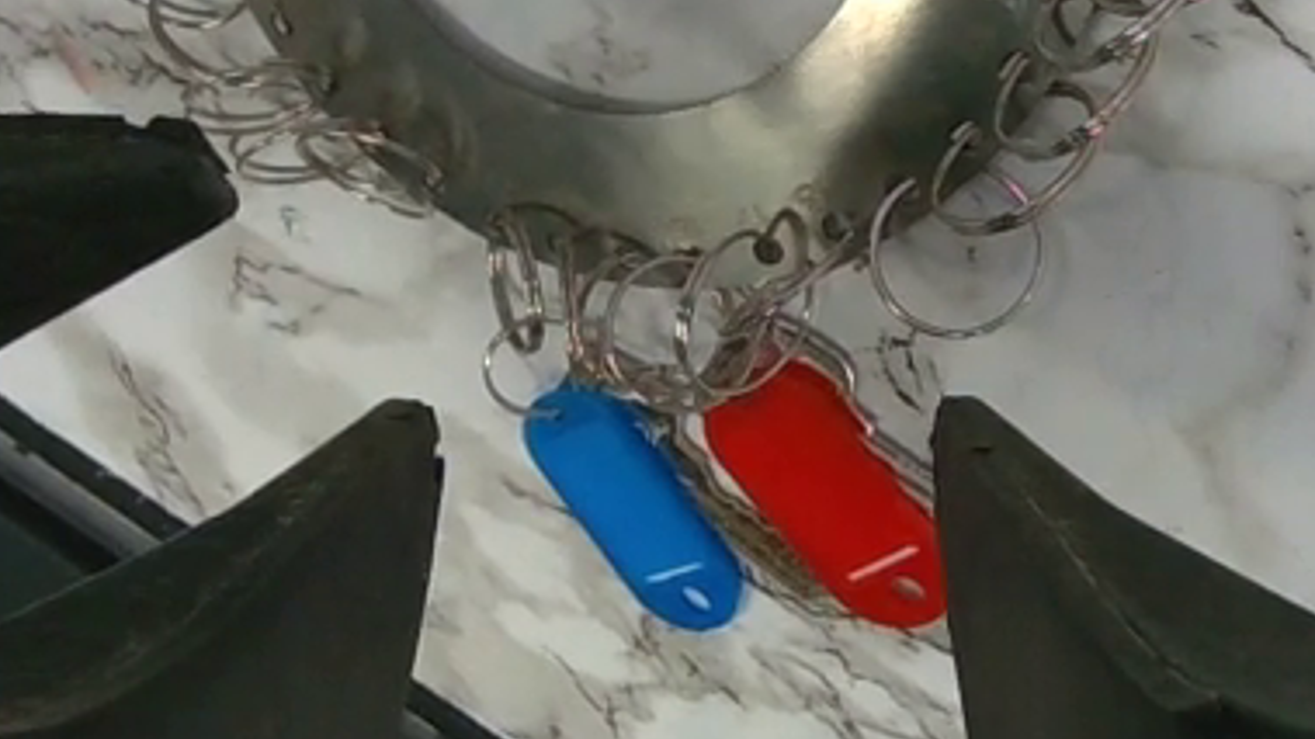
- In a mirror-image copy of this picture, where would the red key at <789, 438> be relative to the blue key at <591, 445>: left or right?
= left
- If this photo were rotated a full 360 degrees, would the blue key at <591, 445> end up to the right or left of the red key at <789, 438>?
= left
